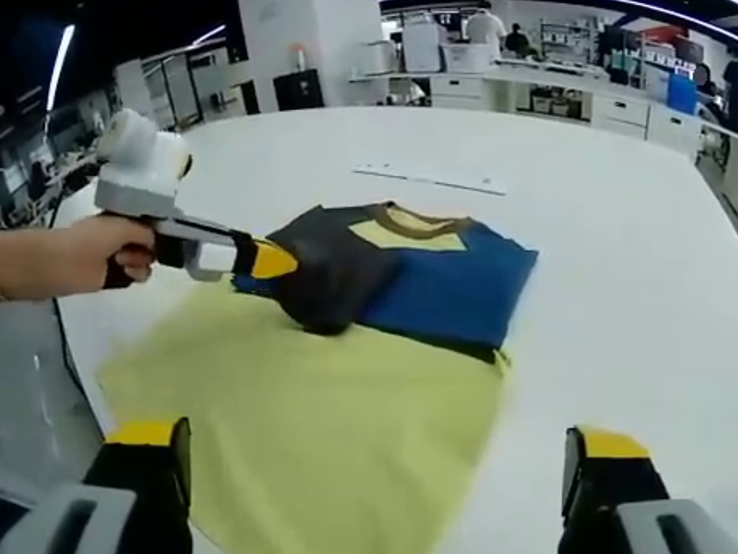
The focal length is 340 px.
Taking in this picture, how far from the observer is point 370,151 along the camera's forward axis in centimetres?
73.0

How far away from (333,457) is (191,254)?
0.18 meters

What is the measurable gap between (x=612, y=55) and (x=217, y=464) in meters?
6.45

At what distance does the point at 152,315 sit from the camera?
0.37 meters

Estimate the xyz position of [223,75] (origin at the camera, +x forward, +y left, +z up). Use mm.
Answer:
(4775, 2541, 3488)

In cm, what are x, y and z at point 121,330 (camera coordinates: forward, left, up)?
(35.2, 31.8, -7.1)

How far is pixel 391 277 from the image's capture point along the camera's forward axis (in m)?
0.36

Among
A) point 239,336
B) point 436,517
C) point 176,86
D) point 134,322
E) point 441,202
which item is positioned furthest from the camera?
point 176,86

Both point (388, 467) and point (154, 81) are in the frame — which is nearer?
point (388, 467)

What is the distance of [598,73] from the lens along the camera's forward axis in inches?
134.88

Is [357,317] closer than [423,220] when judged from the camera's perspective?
Yes

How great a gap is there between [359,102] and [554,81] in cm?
175.7

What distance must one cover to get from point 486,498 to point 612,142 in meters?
0.89

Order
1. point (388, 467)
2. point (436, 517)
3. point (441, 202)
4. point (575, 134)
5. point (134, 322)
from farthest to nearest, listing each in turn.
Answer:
point (575, 134), point (441, 202), point (134, 322), point (388, 467), point (436, 517)

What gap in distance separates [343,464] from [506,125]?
90.1 cm

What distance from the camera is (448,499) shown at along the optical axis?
0.591ft

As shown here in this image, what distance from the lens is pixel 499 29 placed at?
10.839 feet

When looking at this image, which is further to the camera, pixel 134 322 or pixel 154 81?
pixel 154 81

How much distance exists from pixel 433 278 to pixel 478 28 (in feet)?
14.52

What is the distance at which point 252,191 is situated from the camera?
64.0 centimetres

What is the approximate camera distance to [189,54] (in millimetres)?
4440

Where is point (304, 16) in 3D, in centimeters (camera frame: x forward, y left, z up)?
(223.7, 55.6, 220.1)

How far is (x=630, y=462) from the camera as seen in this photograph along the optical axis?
66mm
